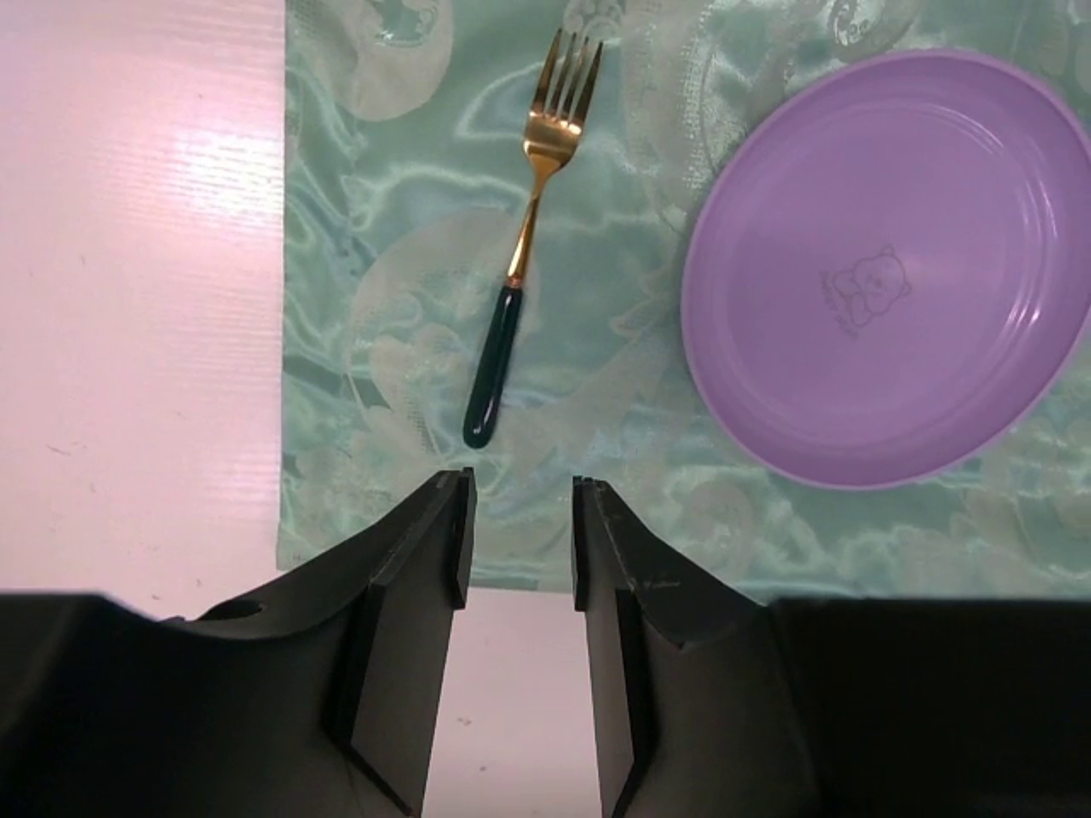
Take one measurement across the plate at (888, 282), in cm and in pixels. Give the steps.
True size ≈ 20.0 cm
Opposite edges: (886, 57), (886, 484)
Size in the image = 484 - 57 = 427 px
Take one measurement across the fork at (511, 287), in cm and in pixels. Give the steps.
True size ≈ 19.0 cm
Opposite edges: (470, 445), (578, 38)
Size in the image = √((578 - 470)² + (445 - 38)²) = 421 px
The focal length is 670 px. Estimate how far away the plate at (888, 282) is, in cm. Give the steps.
Depth = focal length × true size / size in the image = 670 × 20.0 / 427 = 31.4 cm
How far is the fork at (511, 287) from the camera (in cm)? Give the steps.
Depth = focal length × true size / size in the image = 670 × 19.0 / 421 = 30.2 cm
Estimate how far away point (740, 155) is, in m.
0.286
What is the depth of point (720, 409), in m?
0.328
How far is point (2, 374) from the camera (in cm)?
31.8
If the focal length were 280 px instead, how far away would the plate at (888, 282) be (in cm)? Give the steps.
Depth = focal length × true size / size in the image = 280 × 20.0 / 427 = 13.1 cm
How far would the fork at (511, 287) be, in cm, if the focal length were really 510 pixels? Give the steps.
Depth = focal length × true size / size in the image = 510 × 19.0 / 421 = 23.0 cm
